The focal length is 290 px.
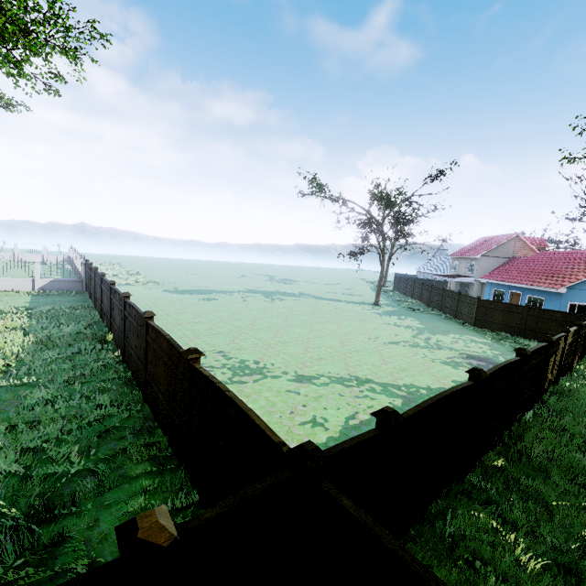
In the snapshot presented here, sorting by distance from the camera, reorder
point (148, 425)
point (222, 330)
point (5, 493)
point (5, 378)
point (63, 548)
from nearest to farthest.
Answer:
point (63, 548) < point (5, 493) < point (148, 425) < point (5, 378) < point (222, 330)

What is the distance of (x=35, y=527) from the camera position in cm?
428

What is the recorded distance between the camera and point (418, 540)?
15.6 feet

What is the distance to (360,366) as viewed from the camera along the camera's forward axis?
12.4m

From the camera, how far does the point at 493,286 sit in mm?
29328

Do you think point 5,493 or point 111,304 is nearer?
point 5,493

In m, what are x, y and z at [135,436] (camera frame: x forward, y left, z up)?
(6.74, 3.61, -3.30)

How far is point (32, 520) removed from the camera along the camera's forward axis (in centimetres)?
455

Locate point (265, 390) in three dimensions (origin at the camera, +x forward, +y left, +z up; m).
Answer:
(9.54, 0.88, -3.17)

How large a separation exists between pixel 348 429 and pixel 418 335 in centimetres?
1302

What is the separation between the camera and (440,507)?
541cm

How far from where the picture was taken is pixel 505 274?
2827 centimetres

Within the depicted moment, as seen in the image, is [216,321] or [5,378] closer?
[5,378]

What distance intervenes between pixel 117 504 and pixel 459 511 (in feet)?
19.3

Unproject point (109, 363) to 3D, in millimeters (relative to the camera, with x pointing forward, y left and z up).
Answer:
(10117, 6339, -2450)

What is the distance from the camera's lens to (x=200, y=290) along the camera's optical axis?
29.2 meters

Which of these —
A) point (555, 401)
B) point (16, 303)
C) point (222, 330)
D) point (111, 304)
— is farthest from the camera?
point (16, 303)

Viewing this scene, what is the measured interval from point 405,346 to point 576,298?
1499 centimetres

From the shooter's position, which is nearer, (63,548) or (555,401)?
(63,548)

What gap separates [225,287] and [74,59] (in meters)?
24.2

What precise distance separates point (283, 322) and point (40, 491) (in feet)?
47.6

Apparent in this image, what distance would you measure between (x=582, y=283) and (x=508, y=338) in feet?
22.4

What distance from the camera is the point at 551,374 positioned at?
10.9 metres
